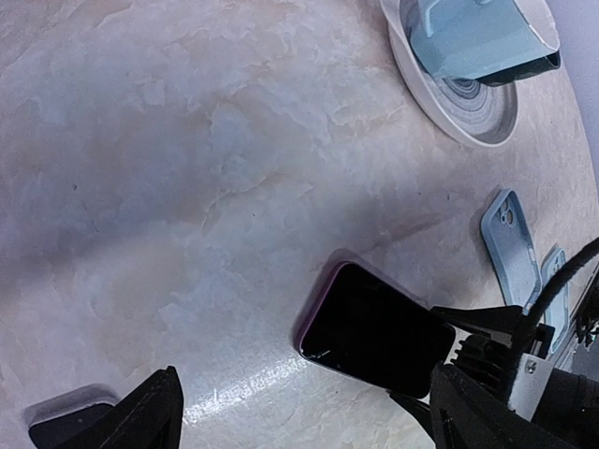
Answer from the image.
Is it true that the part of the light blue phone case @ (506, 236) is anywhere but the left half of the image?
Yes

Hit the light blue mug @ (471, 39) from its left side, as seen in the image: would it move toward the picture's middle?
No

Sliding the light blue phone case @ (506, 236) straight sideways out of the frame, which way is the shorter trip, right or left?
Right

